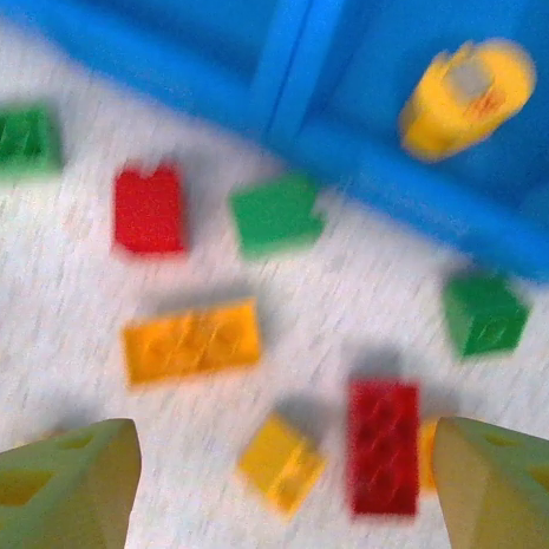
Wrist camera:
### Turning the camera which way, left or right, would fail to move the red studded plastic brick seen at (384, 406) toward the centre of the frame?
Left

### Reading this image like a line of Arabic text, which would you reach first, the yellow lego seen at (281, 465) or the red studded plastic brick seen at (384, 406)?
The red studded plastic brick

